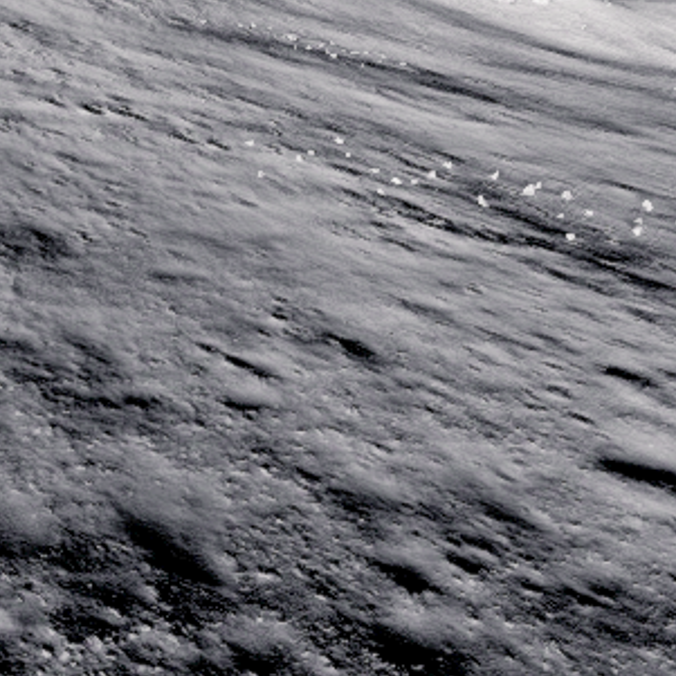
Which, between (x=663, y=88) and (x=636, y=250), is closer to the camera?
(x=636, y=250)

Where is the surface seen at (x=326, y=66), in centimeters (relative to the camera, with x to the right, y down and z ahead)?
(-80, -1343, 3752)

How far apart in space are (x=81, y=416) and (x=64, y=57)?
21.9m

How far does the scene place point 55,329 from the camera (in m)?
10.0

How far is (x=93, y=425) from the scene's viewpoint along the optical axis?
822cm

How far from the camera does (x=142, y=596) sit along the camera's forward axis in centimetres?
610

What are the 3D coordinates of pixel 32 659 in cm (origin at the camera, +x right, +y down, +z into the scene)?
(-241, 253, 522)

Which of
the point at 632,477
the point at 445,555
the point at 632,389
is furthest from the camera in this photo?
the point at 632,389

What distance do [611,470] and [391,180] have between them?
502 inches

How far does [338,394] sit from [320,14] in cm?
5165

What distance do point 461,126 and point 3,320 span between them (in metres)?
24.4

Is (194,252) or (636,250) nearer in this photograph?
(194,252)

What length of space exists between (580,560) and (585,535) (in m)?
0.50

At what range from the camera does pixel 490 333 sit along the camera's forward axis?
1342cm

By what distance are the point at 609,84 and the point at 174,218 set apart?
1957 inches

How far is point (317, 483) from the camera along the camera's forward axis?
8.32 meters

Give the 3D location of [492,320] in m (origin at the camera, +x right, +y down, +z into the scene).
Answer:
(2.83, -0.28, 13.98)

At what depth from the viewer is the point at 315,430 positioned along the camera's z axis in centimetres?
934

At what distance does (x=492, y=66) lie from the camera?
171ft

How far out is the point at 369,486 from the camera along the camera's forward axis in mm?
8553

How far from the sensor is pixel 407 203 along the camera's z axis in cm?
1961

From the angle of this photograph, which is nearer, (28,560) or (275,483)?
(28,560)

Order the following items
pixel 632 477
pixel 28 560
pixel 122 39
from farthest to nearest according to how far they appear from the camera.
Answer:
pixel 122 39 > pixel 632 477 > pixel 28 560
